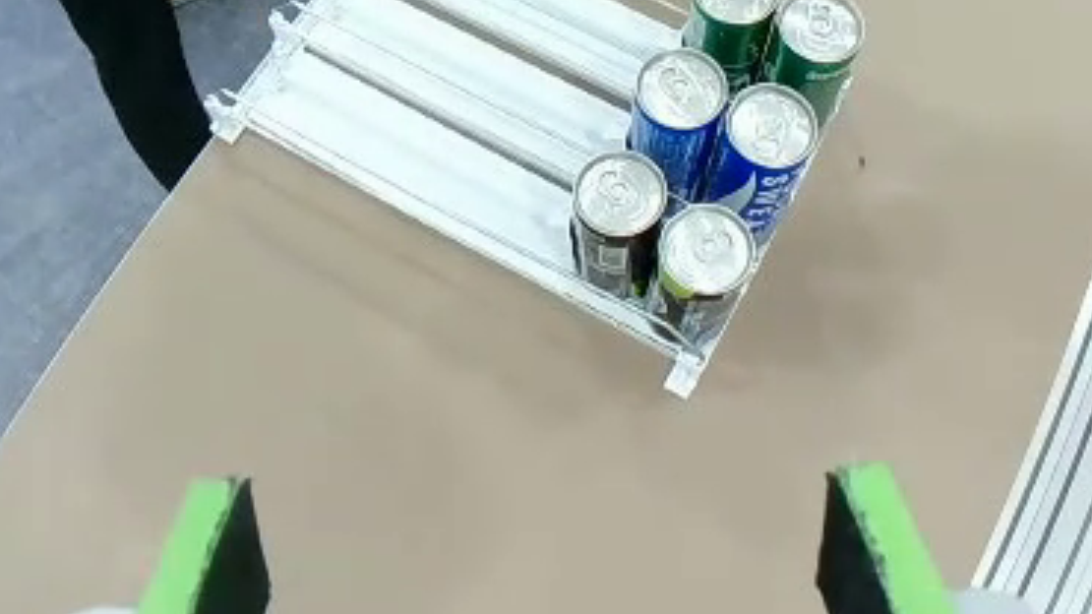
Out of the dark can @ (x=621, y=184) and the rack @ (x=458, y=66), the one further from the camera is the rack.
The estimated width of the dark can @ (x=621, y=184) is 46 mm.
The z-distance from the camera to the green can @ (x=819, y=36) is 596 mm.
